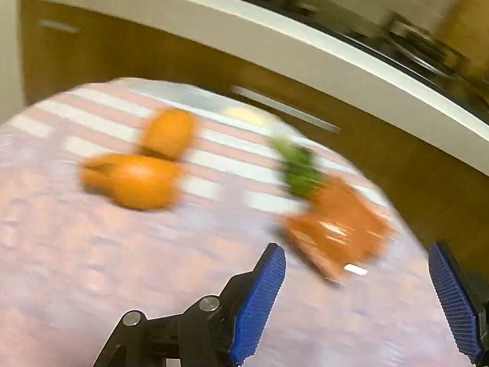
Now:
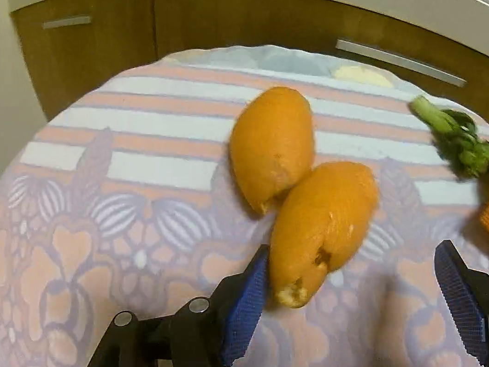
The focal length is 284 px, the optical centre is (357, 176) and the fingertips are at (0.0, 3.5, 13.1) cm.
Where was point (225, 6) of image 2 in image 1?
[166, 49]
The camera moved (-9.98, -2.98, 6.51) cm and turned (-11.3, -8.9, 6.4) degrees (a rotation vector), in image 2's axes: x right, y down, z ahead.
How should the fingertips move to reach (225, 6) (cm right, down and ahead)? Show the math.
In image 1: (166, 49)
Lens distortion: too large to triangulate
Depth by eye ≈ 22.6 cm
Right of the camera ≈ -13.4 cm
Down from the camera ≈ -17.1 cm
From the fingertips = (right, down, depth) - fingertips = (-13.4, -17.1, 22.6) - (0.0, 3.5, 13.1) = (-13.4, -20.6, 9.5) cm
Would the fingertips close on that exact spot? no
